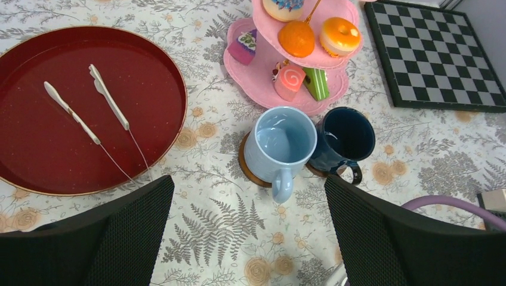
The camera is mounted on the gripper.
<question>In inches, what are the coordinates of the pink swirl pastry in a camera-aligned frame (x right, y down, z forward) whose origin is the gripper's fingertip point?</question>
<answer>2.8, -5.8, 12.8</answer>
